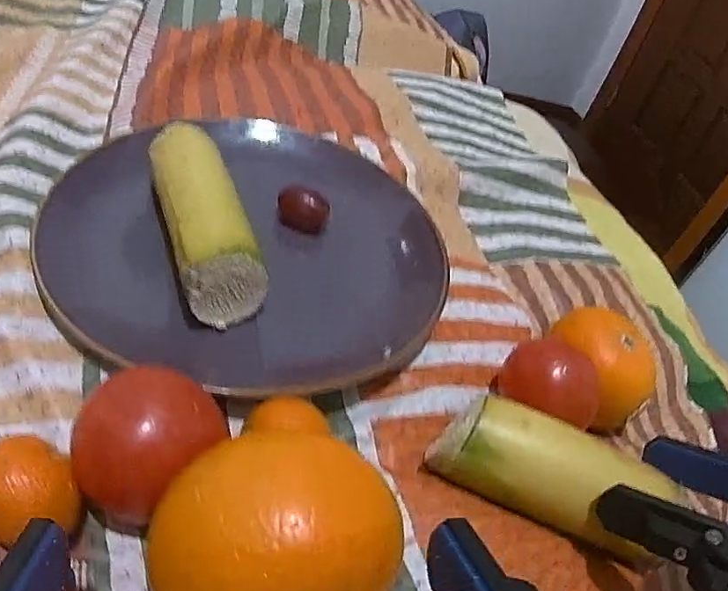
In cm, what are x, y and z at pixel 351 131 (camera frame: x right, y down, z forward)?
(-0.5, -10.9, 34.9)

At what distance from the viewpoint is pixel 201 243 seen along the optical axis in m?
0.203

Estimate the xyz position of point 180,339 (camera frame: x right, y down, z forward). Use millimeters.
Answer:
(-71, 16, 200)

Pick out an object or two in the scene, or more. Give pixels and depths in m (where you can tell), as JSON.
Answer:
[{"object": "large orange", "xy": [274, 545], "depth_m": 0.103}, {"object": "small orange", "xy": [287, 416]}]

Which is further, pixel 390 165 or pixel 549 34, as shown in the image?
pixel 549 34

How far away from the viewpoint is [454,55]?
0.604m

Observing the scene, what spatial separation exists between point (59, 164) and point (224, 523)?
239mm

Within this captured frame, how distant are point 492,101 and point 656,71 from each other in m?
1.807

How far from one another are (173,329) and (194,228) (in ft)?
0.136

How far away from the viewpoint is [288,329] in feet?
0.734

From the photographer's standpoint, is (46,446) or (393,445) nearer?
(46,446)

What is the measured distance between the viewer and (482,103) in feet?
1.542

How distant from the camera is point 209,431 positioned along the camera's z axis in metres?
0.145

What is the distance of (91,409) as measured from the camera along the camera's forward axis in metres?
0.138

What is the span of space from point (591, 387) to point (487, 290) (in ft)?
0.282

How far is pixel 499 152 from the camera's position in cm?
41.2

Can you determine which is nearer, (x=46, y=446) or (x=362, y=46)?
(x=46, y=446)

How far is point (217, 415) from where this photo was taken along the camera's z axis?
15.3 cm
